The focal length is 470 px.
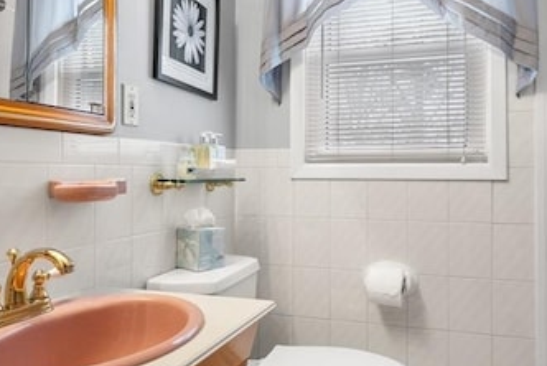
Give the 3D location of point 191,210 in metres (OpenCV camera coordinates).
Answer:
(-0.27, 0.09, 1.62)

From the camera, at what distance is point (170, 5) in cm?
160

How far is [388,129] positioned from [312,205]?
44 centimetres

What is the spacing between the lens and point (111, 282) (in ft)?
4.34

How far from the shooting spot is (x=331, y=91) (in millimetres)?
1964

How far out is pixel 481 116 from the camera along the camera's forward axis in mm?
1768

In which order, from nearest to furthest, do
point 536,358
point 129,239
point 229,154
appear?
1. point 129,239
2. point 536,358
3. point 229,154

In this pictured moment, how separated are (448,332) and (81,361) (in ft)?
4.43

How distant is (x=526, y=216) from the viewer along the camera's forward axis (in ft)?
5.56

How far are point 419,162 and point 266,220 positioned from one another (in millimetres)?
692

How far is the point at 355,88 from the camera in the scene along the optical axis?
1933mm

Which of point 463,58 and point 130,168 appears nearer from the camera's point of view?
point 130,168

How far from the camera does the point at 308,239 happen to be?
1.98 m

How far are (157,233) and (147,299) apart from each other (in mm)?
430

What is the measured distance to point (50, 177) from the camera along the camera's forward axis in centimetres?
114

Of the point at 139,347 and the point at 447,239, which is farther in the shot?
the point at 447,239

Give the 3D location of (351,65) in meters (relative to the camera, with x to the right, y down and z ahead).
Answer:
(0.33, -0.49, 1.94)

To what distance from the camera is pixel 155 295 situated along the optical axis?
1126 millimetres

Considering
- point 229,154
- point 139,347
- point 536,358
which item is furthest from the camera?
point 229,154

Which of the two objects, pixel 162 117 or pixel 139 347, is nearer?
pixel 139 347

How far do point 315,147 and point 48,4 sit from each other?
114 centimetres

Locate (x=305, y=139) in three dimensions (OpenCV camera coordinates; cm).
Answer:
(14, -19, 199)

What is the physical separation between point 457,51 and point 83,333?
5.25ft
